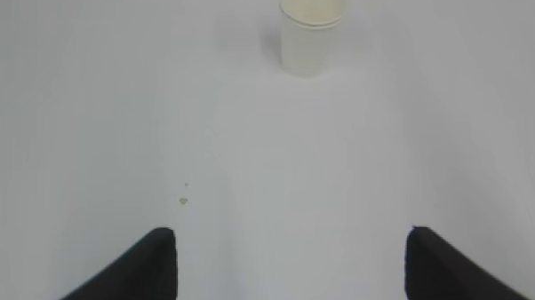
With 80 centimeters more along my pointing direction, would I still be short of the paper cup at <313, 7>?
No.
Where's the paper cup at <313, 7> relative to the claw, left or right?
Confirmed: right.
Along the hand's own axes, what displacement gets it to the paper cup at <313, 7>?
It's 2.6 centimeters right, 4.1 centimeters up and 38.8 centimeters forward in the gripper's frame.
